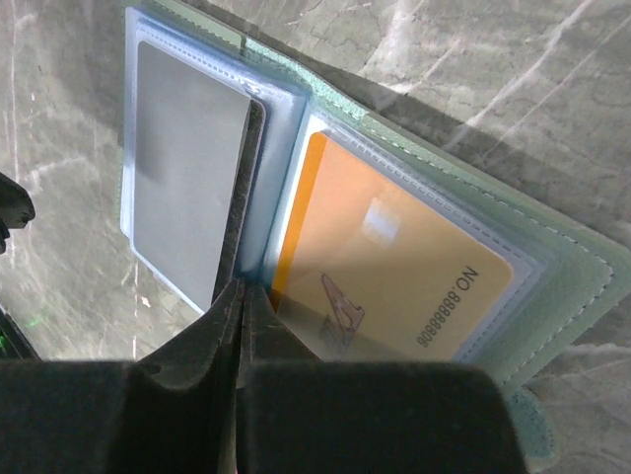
### Is it false that the grey card at [191, 111] sits right of the photo's centre?
Yes.

### After an up-down flip of the picture, where would the thin credit card at [388, 285] sit relative to the grey card at [191, 111]: right or left?
Right.

### Viewed upside down, would the thin credit card at [388, 285] look higher in the photo than the grey card at [191, 111]?
Yes.

